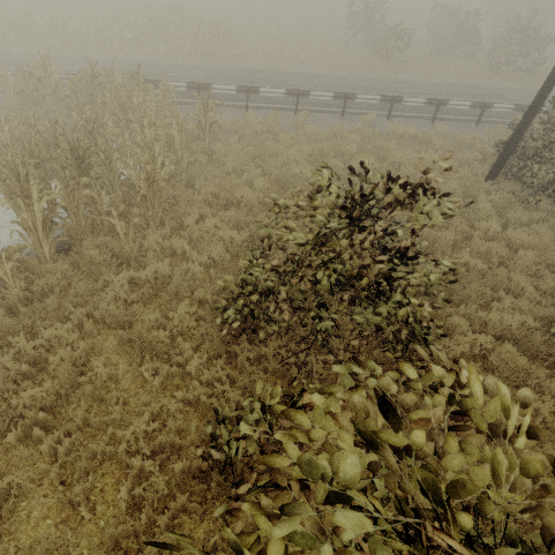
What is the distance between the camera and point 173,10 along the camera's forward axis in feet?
94.2

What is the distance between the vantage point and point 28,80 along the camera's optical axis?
37.7 ft

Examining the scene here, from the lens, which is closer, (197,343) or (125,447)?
(125,447)

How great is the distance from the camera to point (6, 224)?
822 centimetres

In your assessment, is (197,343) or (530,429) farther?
(197,343)

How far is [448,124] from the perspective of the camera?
16768 millimetres

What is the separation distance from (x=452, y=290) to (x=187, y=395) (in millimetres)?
5688

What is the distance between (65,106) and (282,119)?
8047mm

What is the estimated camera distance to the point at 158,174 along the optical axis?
8076mm

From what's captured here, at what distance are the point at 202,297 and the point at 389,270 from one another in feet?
12.3

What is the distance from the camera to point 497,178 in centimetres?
1210

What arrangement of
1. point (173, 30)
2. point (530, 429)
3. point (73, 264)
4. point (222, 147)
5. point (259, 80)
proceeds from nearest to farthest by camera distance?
point (530, 429), point (73, 264), point (222, 147), point (259, 80), point (173, 30)

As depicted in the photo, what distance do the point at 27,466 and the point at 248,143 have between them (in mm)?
10930

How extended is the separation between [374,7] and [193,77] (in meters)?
18.1

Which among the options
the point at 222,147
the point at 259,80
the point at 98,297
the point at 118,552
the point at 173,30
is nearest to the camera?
the point at 118,552

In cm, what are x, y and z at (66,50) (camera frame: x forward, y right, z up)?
(1982, -1200, 1289)

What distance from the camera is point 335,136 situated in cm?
1405

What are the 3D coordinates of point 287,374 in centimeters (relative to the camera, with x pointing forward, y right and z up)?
(574, 13, -149)

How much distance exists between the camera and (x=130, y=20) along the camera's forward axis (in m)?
27.1

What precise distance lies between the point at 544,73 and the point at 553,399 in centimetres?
3019

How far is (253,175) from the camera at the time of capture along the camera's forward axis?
412 inches

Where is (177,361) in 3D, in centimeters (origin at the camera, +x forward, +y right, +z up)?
(562, -158, -131)

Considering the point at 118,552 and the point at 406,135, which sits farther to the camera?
the point at 406,135
